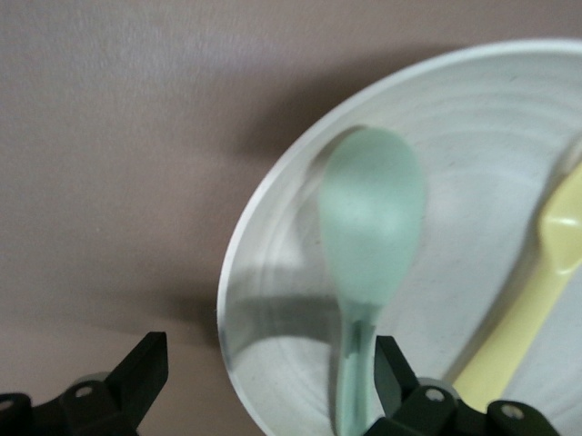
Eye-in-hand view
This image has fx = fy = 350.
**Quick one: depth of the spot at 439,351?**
Maybe 0.166 m.

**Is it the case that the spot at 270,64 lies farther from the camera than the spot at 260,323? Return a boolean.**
false

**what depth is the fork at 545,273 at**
It's 0.145 m away.

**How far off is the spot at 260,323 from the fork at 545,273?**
Straight line: 0.122 m.

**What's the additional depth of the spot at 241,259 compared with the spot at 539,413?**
Around 0.040 m, I think.

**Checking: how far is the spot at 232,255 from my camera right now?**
It's roughly 0.132 m from the lens.

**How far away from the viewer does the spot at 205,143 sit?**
The camera is 0.138 m from the spot at 205,143.

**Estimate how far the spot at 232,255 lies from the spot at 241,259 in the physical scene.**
Somewhere around 0.006 m.

